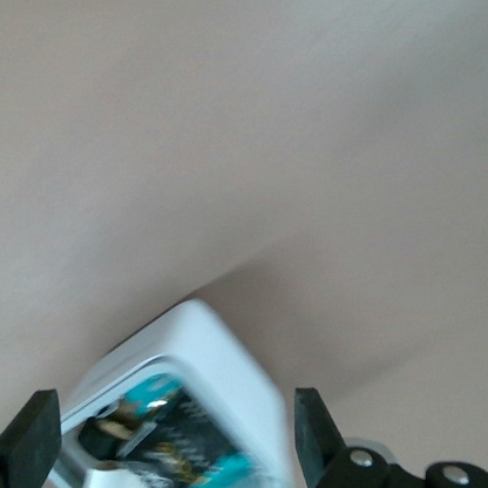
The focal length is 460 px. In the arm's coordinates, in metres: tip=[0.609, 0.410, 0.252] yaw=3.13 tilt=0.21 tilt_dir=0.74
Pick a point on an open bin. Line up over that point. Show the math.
Open bin: at (234, 357)
Where the gripper would land: (235, 232)
Gap right in the image: about 0.003 m
Gap up in the image: about -0.100 m
Image right, in the arm's axes = (cos(yaw), sin(yaw)) = (cos(3.13), sin(3.13)) = (-1.000, 0.012)
Image up, in the arm's axes = (-sin(yaw), cos(yaw)) = (-0.012, -1.000)
Move = gap right * image right + gap up * image up = 0.003 * (-1.000, 0.012) + (-0.100) * (-0.012, -1.000) = (-0.002, 0.100) m
Goal = tip + move = (0.609, 0.410) + (-0.002, 0.100) = (0.607, 0.510) m
Length of the move = sqrt((-0.002)^2 + 0.100^2) = 0.100 m
Lined up already (within 0.02 m)? 0.100 >= 0.02, so no
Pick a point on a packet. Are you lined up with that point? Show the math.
Packet: at (182, 446)
Where the gripper would land: (235, 232)
Gap right in the image: about -0.031 m
Gap up in the image: about -0.144 m
Image right, in the arm's axes = (cos(yaw), sin(yaw)) = (cos(3.13), sin(3.13)) = (-1.000, 0.012)
Image up, in the arm's axes = (-sin(yaw), cos(yaw)) = (-0.012, -1.000)
Move = gap right * image right + gap up * image up = -0.031 * (-1.000, 0.012) + (-0.144) * (-0.012, -1.000) = (0.033, 0.144) m
Goal = tip + move = (0.609, 0.410) + (0.033, 0.144) = (0.642, 0.554) m
Length of the move = sqrt(0.033^2 + 0.144^2) = 0.148 m
Lined up (within 0.02 m)? 0.148 >= 0.02, so no
